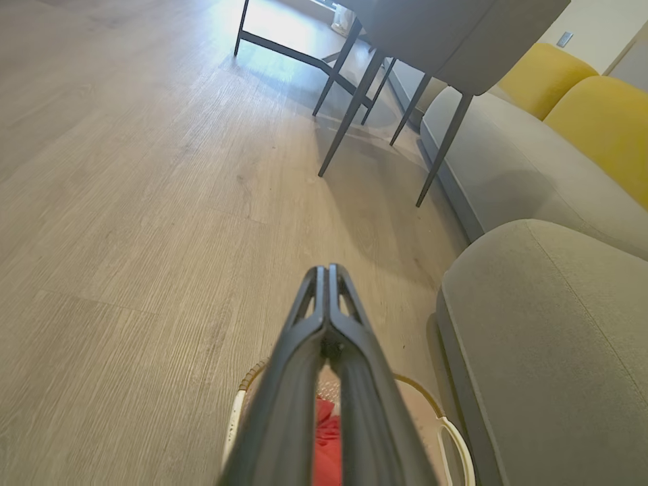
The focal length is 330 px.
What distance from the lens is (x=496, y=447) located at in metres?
0.493

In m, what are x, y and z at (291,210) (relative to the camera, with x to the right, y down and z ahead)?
(-0.089, -0.092, 0.912)

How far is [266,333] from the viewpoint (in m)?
0.622

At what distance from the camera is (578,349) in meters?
0.433

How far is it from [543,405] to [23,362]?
0.719 metres

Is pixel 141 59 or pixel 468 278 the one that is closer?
pixel 468 278

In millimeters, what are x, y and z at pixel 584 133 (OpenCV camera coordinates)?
(1228, -517, 1470)

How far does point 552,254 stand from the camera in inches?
21.03

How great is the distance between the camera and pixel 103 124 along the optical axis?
88.0 centimetres

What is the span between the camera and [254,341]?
1.978 feet

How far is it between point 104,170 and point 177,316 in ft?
1.404

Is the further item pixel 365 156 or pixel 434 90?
pixel 434 90

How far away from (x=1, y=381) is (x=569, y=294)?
0.795 meters

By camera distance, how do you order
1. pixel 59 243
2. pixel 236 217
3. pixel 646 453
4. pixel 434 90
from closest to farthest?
pixel 646 453
pixel 59 243
pixel 236 217
pixel 434 90

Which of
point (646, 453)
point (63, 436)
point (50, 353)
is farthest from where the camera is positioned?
point (50, 353)

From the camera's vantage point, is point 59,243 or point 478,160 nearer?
point 59,243

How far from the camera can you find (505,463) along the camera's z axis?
0.471m

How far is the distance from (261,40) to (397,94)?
2.913 feet

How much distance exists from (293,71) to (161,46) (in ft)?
2.165

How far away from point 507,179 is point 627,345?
0.701 meters

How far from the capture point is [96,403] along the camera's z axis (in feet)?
1.479

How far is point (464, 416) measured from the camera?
58.1cm

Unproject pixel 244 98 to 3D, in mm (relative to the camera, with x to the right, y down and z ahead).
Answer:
(-317, -572, 1295)
